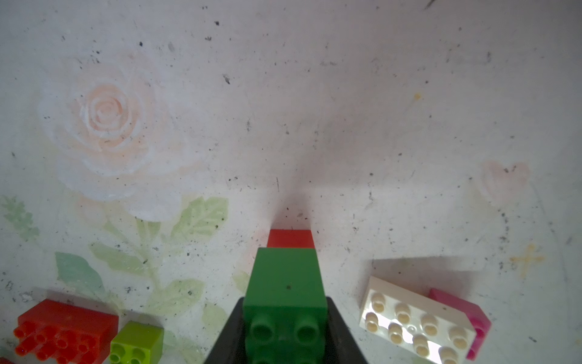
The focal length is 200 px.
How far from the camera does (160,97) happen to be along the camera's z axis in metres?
0.140

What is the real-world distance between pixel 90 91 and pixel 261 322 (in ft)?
0.586

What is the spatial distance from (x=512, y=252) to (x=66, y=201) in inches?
13.73

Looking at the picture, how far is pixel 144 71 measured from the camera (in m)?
0.137

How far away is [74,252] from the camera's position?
16.7 cm

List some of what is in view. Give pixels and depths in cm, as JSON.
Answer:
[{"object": "dark green lego brick", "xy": [284, 284], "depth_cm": 8.6}]

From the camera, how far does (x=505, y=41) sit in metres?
0.128

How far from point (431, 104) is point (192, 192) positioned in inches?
7.03

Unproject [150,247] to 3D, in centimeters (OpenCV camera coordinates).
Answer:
(-11.0, 4.3, 16.5)

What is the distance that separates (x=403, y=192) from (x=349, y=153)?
0.160ft

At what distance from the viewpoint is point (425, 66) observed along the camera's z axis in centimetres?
13.2

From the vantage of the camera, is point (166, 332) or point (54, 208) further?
point (166, 332)

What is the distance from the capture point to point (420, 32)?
0.128m

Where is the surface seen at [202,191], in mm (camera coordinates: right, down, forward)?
(-63, 1, 154)

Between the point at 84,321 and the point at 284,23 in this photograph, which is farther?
the point at 84,321

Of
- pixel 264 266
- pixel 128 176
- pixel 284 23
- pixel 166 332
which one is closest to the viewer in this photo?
pixel 264 266

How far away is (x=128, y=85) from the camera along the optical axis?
0.139 m

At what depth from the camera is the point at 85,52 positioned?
13.5 cm
